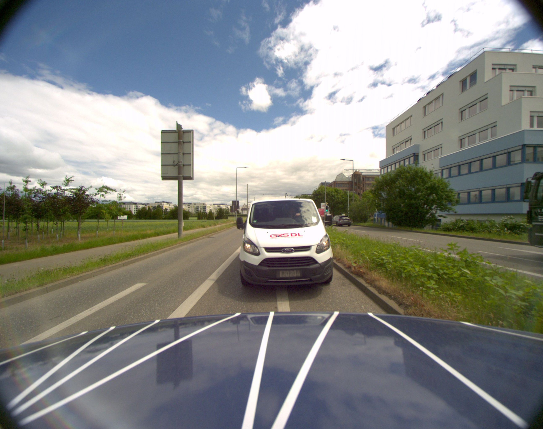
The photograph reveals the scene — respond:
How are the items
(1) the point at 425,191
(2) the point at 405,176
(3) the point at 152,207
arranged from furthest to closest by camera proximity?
(3) the point at 152,207 → (2) the point at 405,176 → (1) the point at 425,191

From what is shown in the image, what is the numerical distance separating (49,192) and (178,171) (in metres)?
17.7

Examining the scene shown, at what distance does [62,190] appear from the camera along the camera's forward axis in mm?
17025

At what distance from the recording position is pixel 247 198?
2295 inches

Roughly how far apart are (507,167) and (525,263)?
71.2 feet

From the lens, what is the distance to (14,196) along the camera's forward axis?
19578 mm

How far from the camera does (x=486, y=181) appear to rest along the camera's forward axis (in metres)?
21.2

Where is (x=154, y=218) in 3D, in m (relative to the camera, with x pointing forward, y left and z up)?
(70.59, 43.89, -0.62)

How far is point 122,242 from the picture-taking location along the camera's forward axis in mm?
15596

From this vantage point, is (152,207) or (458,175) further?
(152,207)

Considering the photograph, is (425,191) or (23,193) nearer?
(425,191)

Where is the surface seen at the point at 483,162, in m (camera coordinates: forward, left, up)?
(21.79, -24.12, 6.24)

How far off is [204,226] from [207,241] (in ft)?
78.5

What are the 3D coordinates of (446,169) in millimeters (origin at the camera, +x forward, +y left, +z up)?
(26672, -24402, 6592)

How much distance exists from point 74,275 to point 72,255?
28.2ft

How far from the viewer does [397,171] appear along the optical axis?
17467 mm

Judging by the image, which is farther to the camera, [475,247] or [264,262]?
[475,247]

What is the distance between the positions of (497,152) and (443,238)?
1733cm

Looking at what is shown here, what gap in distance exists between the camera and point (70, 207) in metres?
16.1

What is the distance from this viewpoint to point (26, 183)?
19.3 meters

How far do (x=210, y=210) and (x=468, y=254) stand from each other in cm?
7017

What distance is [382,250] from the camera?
6494 millimetres

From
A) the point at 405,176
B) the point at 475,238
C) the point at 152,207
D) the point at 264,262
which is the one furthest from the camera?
the point at 152,207
